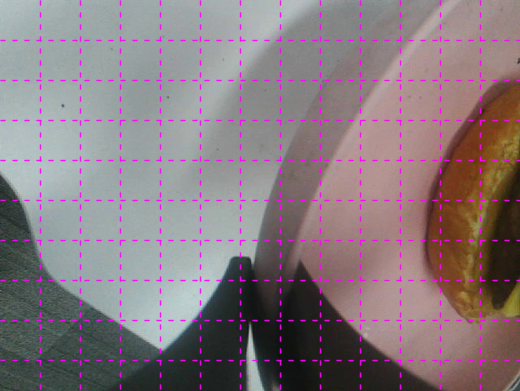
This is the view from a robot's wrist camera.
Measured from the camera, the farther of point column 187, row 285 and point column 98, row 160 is point column 187, row 285.
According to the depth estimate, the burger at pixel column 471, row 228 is 15.1 cm from the camera.
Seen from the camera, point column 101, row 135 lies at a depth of 17.2 cm.
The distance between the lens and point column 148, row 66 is 17.2 cm.
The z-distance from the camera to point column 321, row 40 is 21.3 cm.
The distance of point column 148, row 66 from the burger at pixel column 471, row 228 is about 14.2 cm.
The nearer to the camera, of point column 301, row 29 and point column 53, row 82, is point column 53, row 82.
